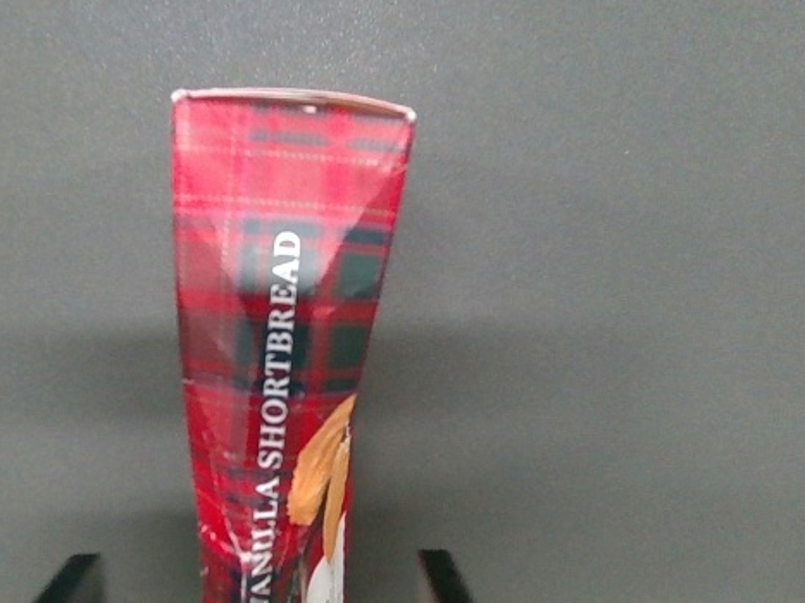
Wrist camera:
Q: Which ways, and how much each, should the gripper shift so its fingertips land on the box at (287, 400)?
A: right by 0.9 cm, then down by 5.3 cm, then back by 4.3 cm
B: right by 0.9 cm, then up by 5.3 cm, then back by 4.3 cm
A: B
